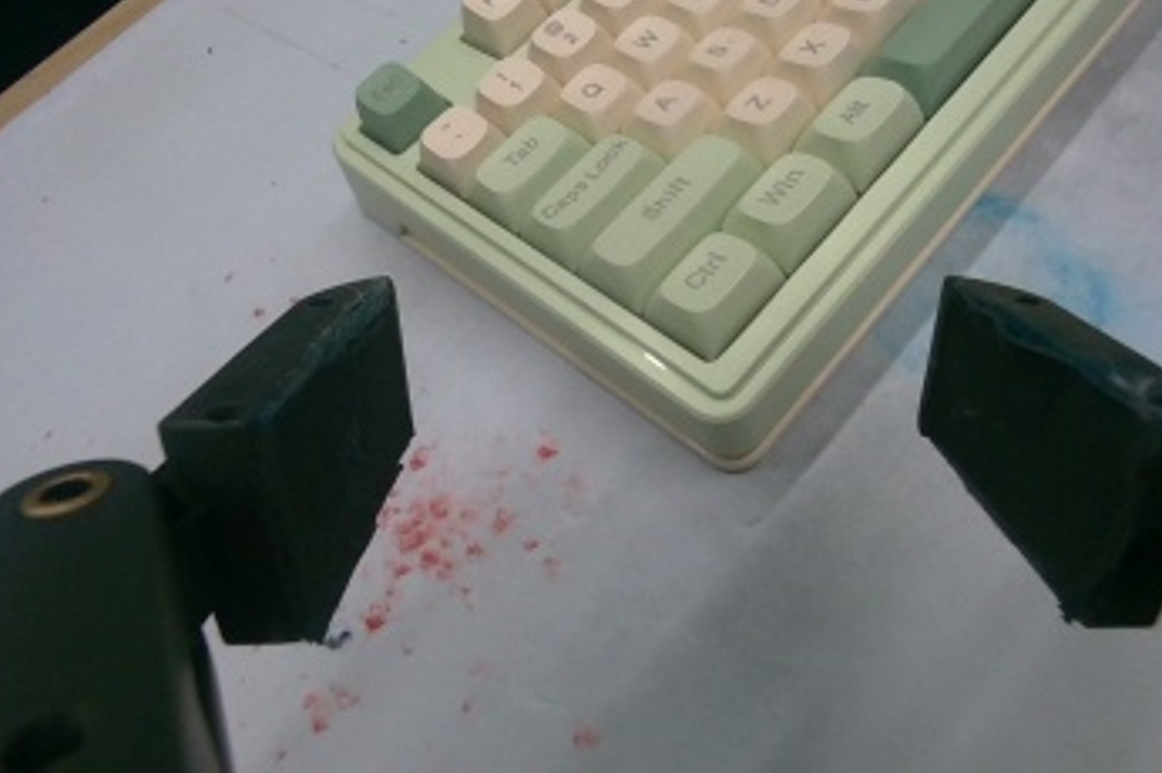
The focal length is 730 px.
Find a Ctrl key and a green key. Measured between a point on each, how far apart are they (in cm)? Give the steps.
Ctrl key: pixel (723, 280), depth ≈ 13.5 cm
Green key: pixel (397, 102), depth ≈ 18.0 cm
Offset in the image plane ≈ 9.0 cm
Depth offset = 18.0 − 13.5 = 4.5 cm
Distance = √(offset in the image plane² + depth offset²) = √(9.0² + 4.5²) = 10.1 cm
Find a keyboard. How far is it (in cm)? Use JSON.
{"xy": [680, 152], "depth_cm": 15.8}
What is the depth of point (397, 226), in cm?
20.1
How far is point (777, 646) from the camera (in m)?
0.128
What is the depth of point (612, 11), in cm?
17.8
